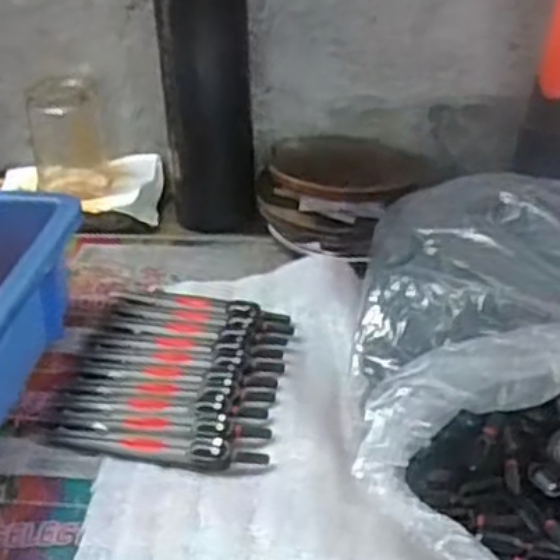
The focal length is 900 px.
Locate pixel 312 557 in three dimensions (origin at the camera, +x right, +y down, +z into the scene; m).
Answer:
(0.015, 0.130, 0.410)

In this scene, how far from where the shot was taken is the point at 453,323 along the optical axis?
1.549 feet

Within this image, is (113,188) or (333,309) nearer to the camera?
(333,309)

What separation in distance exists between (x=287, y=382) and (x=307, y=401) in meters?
0.023

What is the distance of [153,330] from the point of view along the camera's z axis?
57.7 centimetres

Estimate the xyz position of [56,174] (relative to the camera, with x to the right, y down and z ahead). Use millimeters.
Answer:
(-176, -81, 724)

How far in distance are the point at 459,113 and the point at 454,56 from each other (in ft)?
0.174

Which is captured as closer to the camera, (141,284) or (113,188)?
(141,284)

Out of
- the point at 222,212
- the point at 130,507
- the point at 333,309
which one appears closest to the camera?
the point at 130,507

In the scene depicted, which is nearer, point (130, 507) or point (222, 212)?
point (130, 507)

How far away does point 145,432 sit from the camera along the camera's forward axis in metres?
0.493

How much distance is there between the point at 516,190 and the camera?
52.5cm

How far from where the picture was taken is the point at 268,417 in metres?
0.504

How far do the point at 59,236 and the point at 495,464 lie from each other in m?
0.285

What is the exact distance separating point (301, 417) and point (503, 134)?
0.316 m

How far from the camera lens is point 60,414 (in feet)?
1.665

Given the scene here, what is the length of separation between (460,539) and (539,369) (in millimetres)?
91

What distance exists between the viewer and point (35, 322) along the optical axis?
0.526 metres

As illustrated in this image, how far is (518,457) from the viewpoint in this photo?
1.464ft

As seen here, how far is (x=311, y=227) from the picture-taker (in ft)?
2.201

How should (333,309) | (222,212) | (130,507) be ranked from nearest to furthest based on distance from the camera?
(130,507) < (333,309) < (222,212)

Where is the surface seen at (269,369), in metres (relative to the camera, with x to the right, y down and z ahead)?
(-0.006, 0.055, 0.542)

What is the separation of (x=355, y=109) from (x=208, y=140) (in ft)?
0.425
